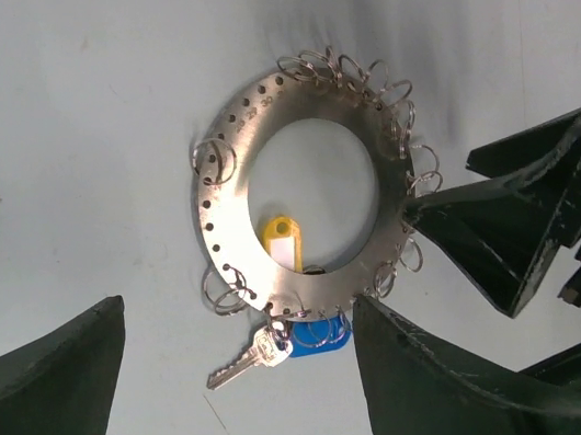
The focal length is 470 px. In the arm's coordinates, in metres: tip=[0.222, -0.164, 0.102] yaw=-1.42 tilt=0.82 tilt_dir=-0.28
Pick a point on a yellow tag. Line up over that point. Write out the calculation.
Yellow tag: at (280, 238)
Spot straight below the gripper: (162, 264)
Offset right in the image: about 0.063 m
Offset up in the image: about 0.011 m
Image right, in the arm's axes = (cos(yaw), sin(yaw)) = (cos(-1.42), sin(-1.42)) = (0.150, -0.989)
Image up, in the arm's axes = (-sin(yaw), cos(yaw)) = (0.989, 0.150)
Move = offset right * image right + offset up * image up = 0.063 * (0.150, -0.989) + 0.011 * (0.989, 0.150) = (0.020, -0.061) m
Target = tip + move = (0.222, -0.164) + (0.020, -0.061) = (0.242, -0.225) m
Distance to move = sqrt(0.020^2 + (-0.061)^2) = 0.064 m
Lined up already (within 0.02 m)? 0.064 >= 0.02, so no
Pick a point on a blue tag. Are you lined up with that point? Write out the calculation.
Blue tag: at (319, 336)
Spot straight below the gripper: (162, 264)
Offset right in the image: about 0.091 m
Offset up in the image: about -0.050 m
Image right, in the arm's axes = (cos(yaw), sin(yaw)) = (cos(-1.42), sin(-1.42)) = (0.150, -0.989)
Image up, in the arm's axes = (-sin(yaw), cos(yaw)) = (0.989, 0.150)
Move = offset right * image right + offset up * image up = 0.091 * (0.150, -0.989) + (-0.050) * (0.989, 0.150) = (-0.036, -0.097) m
Target = tip + move = (0.222, -0.164) + (-0.036, -0.097) = (0.186, -0.261) m
Distance to move = sqrt((-0.036)^2 + (-0.097)^2) = 0.103 m
Lined up (within 0.02 m)? 0.103 >= 0.02, so no
